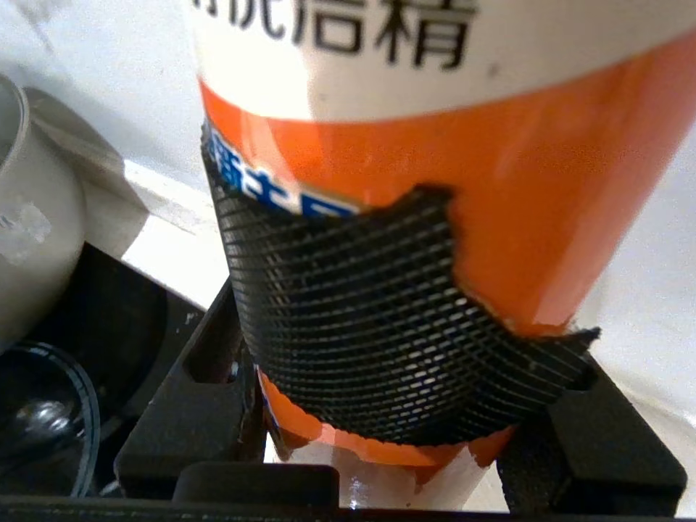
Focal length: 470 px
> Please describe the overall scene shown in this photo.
A gripper with dark jaws holds an upright container with printed Chinese characters, and a textured mesh material is pressed against its surface. To the left there are a pale, rounded vessel and a clear, round-rimmed object on a dark surface. The background consists of pale, whitish surfaces.
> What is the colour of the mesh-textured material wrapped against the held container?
Black.
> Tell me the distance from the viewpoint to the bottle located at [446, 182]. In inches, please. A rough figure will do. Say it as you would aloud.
Two inches.
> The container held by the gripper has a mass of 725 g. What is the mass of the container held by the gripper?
The container held by the gripper has a mass of 725 g.
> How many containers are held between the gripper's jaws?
There is one container held between the jaws.
